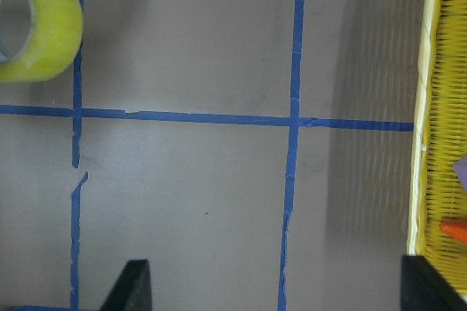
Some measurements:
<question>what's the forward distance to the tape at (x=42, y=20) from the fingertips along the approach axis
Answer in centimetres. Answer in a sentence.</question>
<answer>To be level with the tape at (x=42, y=20), the gripper must still advance 21 centimetres.</answer>
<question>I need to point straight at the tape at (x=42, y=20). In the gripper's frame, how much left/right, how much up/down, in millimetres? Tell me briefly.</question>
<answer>You'd move 189 millimetres left and 122 millimetres up.</answer>
